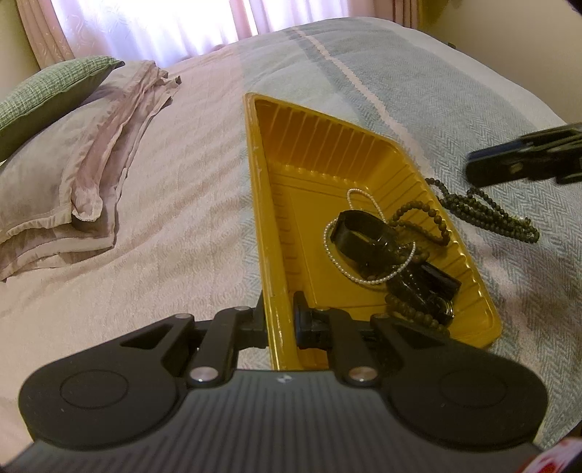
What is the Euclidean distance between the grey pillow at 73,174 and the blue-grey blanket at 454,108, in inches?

27.0 inches

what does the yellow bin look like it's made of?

Smooth, glossy plastic

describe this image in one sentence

A black gripper at the bottom edge has its jaws on either side of a yellow bin's wall, with beaded jewellery and dark items in the bin, on a bed with pillows to the left and a blurry second gripper at the right.

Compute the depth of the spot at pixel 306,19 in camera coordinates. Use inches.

54.6 inches

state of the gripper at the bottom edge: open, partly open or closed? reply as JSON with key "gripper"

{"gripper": "partly open"}

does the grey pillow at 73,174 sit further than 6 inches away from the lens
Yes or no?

yes

